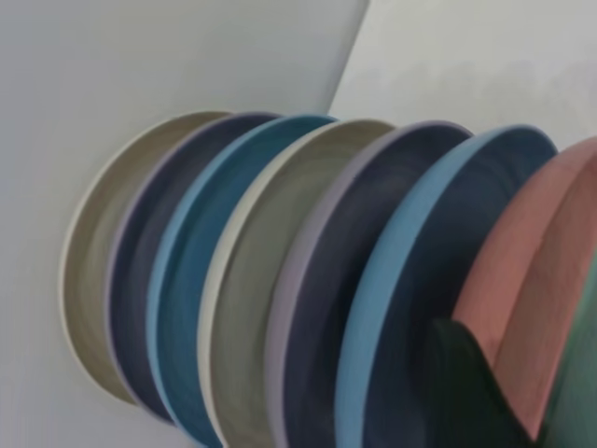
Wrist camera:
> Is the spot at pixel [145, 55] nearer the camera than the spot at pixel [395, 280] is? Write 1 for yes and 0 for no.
0
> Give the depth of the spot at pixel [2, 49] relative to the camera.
Roughly 34.1 cm
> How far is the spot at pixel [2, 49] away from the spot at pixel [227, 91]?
Roughly 15.8 cm
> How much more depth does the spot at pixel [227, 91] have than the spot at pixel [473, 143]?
Roughly 21.6 cm
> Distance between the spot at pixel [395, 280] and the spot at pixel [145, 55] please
Roughly 27.9 cm
